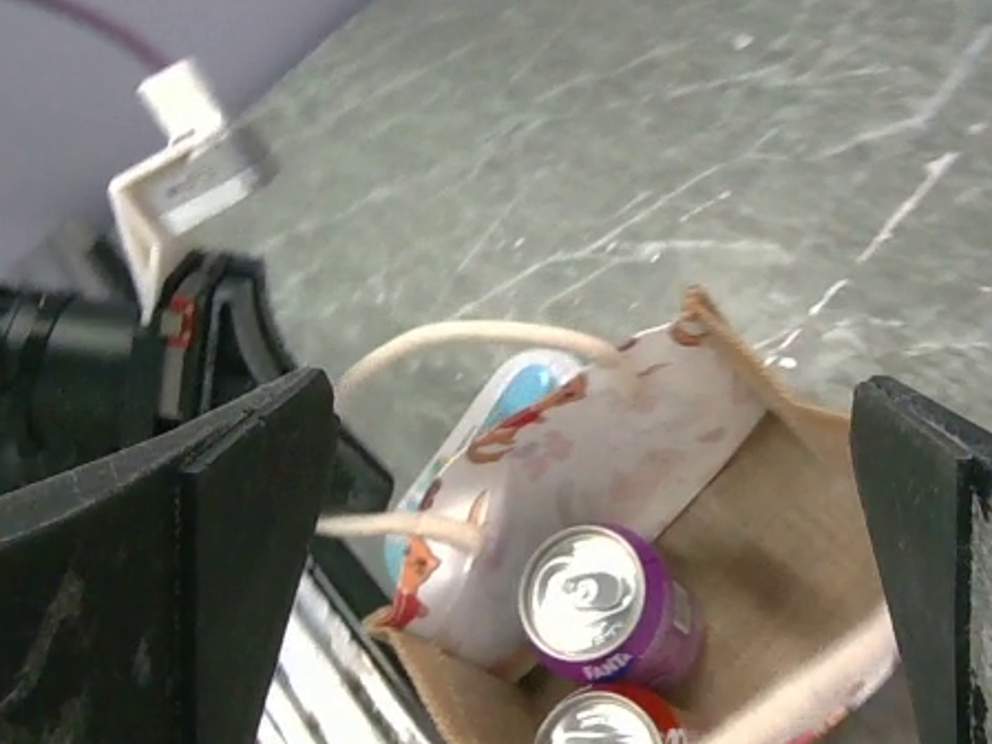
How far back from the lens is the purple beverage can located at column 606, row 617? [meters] 0.350 meters.
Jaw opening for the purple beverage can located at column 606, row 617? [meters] 0.060 meters.
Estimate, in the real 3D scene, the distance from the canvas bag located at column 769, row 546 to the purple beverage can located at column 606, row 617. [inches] 5.3 inches.
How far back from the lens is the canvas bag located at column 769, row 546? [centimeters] 45.6 centimeters.
